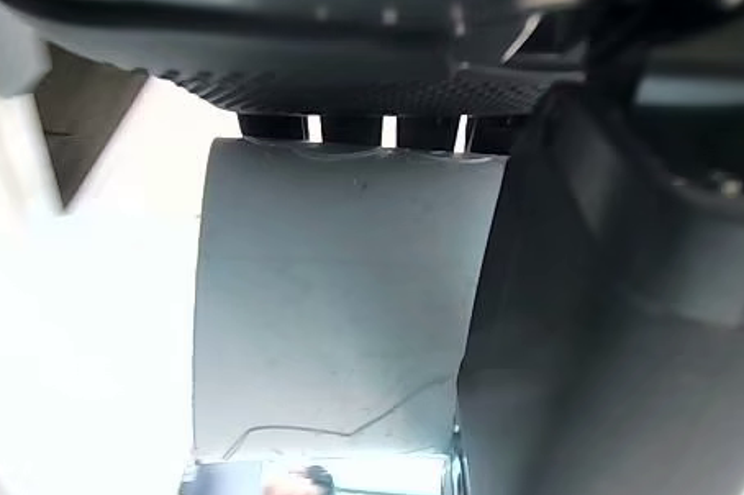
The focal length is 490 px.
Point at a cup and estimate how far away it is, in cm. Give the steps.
Pixel: (340, 307)
Edges: (333, 454), (354, 150)
Size in pixels = sqrt((354 - 333)^2 + (454 - 150)^2) = 305 px
Real size ≈ 6.4 cm
Depth = focal length * real size / size in pixels = 490 * 6.4 / 305 = 10.3 cm
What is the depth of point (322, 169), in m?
0.103
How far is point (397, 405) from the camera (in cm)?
9.8
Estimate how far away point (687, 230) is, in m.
0.042
